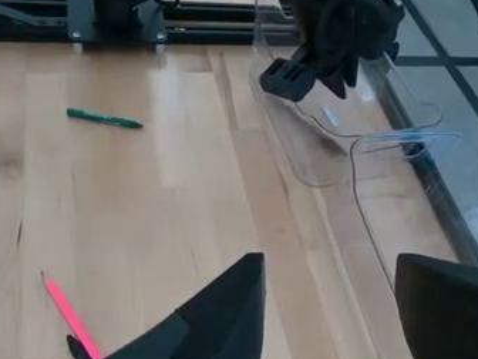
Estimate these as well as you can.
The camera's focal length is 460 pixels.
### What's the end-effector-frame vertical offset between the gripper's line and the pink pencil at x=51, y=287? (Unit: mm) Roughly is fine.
Down by 172mm

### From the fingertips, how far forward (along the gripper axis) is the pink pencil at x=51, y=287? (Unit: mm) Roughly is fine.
280mm

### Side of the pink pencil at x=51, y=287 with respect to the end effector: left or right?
Left

